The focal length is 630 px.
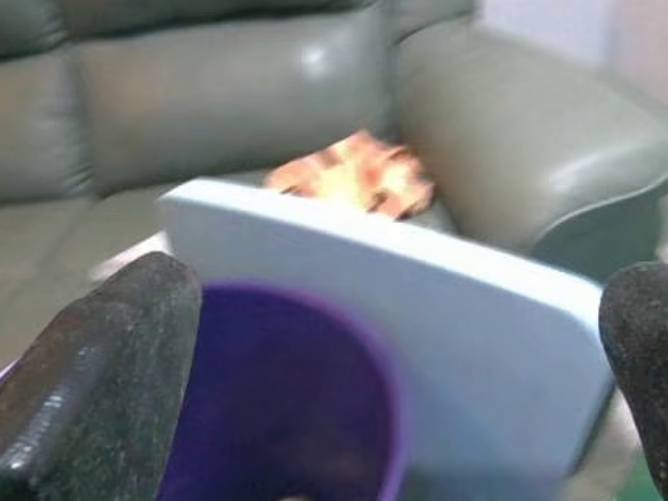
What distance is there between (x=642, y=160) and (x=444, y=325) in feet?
1.151

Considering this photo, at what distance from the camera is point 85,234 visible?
896 mm

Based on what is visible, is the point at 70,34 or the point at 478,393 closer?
the point at 478,393

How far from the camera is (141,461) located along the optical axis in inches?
3.07

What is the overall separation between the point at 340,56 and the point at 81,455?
3.254 feet

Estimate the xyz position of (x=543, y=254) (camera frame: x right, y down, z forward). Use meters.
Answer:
(0.215, 0.004, 0.635)

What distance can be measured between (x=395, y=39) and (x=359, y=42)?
0.068m

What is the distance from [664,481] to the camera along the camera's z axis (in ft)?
0.265

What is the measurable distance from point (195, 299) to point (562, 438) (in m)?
0.350

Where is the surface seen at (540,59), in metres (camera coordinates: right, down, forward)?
(0.279, -0.257, 0.839)

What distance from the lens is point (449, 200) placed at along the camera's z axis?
2.612 ft

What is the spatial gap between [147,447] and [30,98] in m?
1.079

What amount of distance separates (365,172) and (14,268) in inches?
19.36

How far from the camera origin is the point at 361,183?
0.873 metres

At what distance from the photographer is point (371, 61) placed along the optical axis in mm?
1012

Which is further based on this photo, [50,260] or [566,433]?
[50,260]

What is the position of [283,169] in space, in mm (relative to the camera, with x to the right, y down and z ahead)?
(-71, -116, 904)

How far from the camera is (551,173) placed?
2.122ft

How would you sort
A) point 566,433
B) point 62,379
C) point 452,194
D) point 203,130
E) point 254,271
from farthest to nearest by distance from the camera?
point 203,130, point 452,194, point 254,271, point 566,433, point 62,379

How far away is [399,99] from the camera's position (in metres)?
0.990

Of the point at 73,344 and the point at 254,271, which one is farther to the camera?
the point at 254,271

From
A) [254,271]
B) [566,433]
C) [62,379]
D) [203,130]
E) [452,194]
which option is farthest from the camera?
[203,130]

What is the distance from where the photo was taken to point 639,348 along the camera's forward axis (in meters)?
0.086
